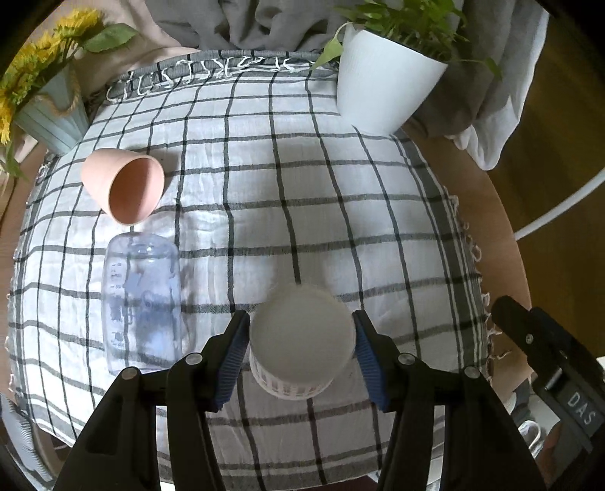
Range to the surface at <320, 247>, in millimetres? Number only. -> 225
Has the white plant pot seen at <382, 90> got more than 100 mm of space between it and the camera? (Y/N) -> Y
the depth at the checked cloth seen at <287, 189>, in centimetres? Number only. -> 24.4
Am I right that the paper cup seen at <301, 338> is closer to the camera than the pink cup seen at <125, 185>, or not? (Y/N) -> Y
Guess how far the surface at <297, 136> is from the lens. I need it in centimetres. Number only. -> 27.4
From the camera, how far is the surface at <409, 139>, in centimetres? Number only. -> 30.0
